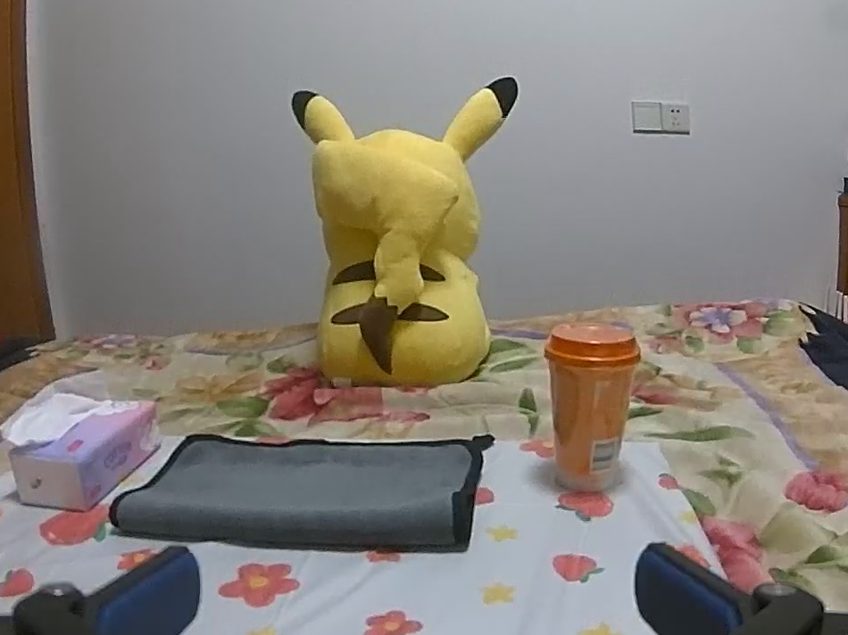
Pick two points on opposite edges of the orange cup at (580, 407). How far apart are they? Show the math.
True size ≈ 6.4 cm
Opposite edges: (552, 407), (628, 407)
Apparent size = 628 - 552 = 76 px
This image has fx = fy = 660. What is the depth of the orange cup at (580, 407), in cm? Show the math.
Distance from the camera = focal length · true size / apparent size = 660 · 6.4 / 76 = 55.6 cm
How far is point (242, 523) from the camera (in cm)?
49.4
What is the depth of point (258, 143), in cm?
178.0
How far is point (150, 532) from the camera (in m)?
0.501
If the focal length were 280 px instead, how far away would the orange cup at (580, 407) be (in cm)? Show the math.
Distance from the camera = focal length · true size / apparent size = 280 · 6.4 / 76 = 23.6 cm
